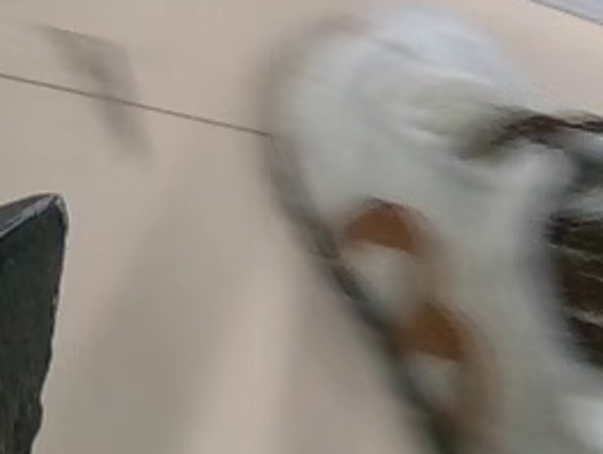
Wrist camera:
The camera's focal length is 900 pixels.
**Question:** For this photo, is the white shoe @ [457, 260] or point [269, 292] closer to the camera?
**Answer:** white shoe @ [457, 260]

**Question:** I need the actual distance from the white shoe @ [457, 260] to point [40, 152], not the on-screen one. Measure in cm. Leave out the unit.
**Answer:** 12.6

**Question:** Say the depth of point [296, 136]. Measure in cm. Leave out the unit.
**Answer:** 23.9

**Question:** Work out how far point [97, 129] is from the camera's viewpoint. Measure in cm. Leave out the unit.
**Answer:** 25.5

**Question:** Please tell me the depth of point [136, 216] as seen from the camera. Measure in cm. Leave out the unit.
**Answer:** 23.5

